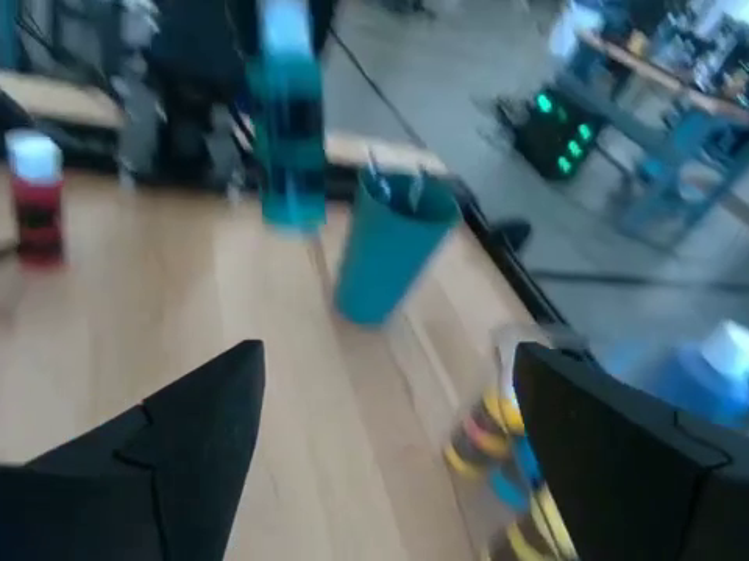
Distance from the claw tips to the teal cup at [397, 194] is estimated at 34 cm.
Relative to my fingers, the white cap at [735, 351] is on my right.
The white cap at [735, 351] lies at roughly 30 cm from the camera.
